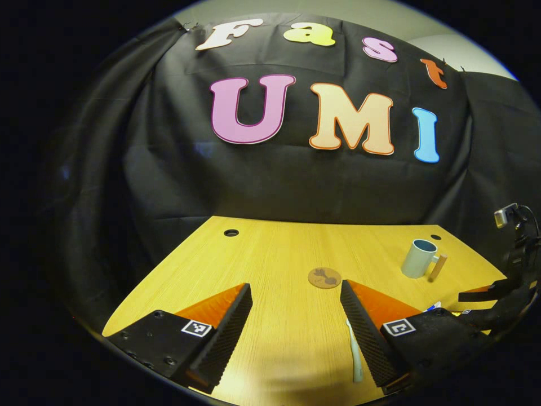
How far from the camera would you say the point at 262,148 is, in centimeters?
The distance from the camera to the point at 262,148 is 58.7 cm.
I need to know if the point at 287,296 is closer than 70 cm to the camera.
Yes
What depth would a depth sensor at the camera report for the point at 225,131, in centimeters?
From where the picture was taken, the point at 225,131 is about 57.3 cm away.
depth of the point at 381,203
Measure in centimeters.
From the viewpoint of this photo, the point at 381,203 is 60.5 cm away.
How much extra depth does the point at 289,110 have over the point at 297,301, in centimeters?
The point at 289,110 is more remote from the camera than the point at 297,301 by 23.4 cm.
Depth of the point at 306,332 from the viewer, in centimeters?
In camera coordinates, the point at 306,332 has a depth of 21.9 cm.
Find the real distance, not the image one, between the point at 289,110 and the point at 287,296. Measure in centimeters.
Measured point to point, the point at 289,110 and the point at 287,296 are 60.3 cm apart.
